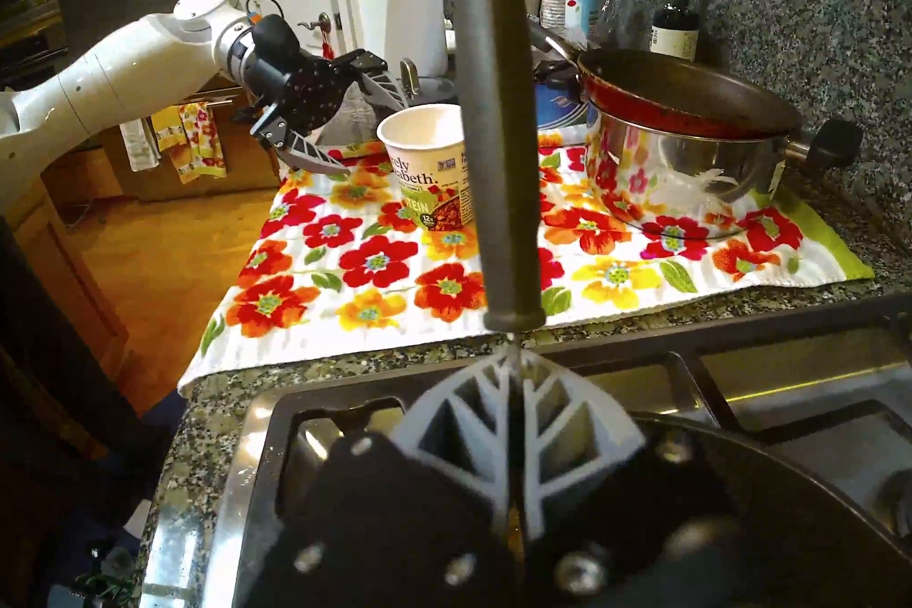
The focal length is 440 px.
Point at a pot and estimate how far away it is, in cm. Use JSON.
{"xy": [649, 174], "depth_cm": 36.7}
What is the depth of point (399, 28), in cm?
72.3
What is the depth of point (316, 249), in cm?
38.7
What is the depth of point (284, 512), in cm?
18.0
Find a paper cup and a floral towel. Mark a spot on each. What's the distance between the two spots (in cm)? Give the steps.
Paper cup: at (421, 174), depth ≈ 36.7 cm
Floral towel: at (341, 276), depth ≈ 35.4 cm
Gap across the image ≈ 10.6 cm
Depth gap = 36.7 - 35.4 = 1.3 cm
Distance = √(gap across the image² + depth gap²) = √(10.6² + 1.3²) = 10.7 cm
